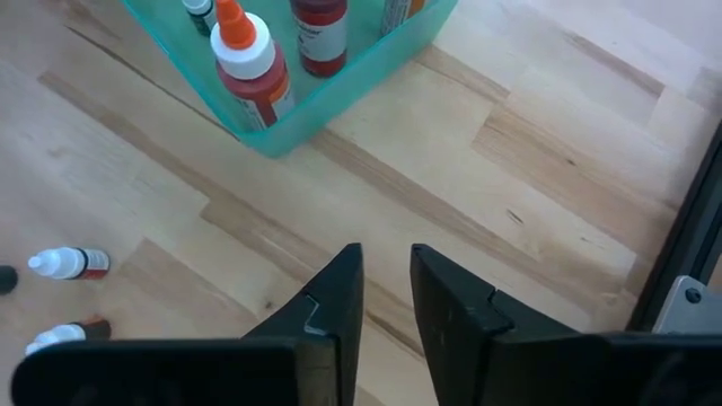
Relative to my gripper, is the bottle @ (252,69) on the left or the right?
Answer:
left
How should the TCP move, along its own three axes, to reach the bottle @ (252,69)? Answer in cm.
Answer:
6.0 to the left; 5.3 up; 8.4 forward
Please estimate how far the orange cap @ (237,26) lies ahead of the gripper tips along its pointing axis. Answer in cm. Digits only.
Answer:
7.4
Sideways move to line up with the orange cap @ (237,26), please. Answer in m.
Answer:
0.062 to the left
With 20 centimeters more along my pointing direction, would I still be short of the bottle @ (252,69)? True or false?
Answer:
false
